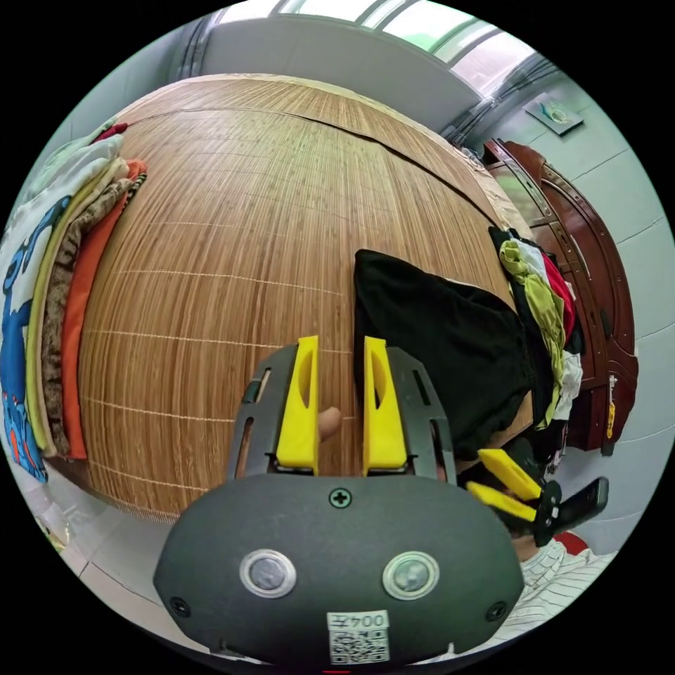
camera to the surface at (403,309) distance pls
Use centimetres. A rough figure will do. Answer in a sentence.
The surface at (403,309) appears at a camera distance of 25 cm.
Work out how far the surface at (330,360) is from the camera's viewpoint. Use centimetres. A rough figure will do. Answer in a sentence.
From the lens, the surface at (330,360) is about 22 cm away.
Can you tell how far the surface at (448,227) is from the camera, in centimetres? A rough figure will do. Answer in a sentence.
Relative to the camera, the surface at (448,227) sits at a depth of 42 cm.
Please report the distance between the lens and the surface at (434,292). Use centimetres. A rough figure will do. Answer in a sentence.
The surface at (434,292) lies at roughly 28 cm from the camera.
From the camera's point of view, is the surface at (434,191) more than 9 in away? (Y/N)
Y
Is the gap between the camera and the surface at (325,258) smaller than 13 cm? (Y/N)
N
